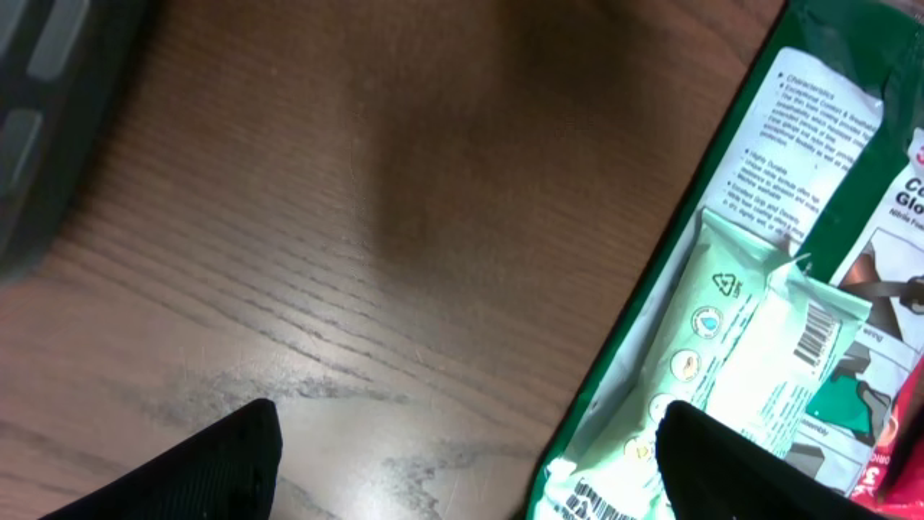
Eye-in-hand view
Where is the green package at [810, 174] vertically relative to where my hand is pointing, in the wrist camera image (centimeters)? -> 1.9 up
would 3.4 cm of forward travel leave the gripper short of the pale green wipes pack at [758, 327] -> Yes.
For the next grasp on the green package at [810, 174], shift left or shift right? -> right
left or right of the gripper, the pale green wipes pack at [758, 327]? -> right
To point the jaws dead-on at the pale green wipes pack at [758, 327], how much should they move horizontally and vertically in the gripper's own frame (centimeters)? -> 11.7 right and 3.3 down
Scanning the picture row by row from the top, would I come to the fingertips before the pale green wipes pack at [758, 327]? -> No.
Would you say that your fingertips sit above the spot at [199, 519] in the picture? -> Yes.
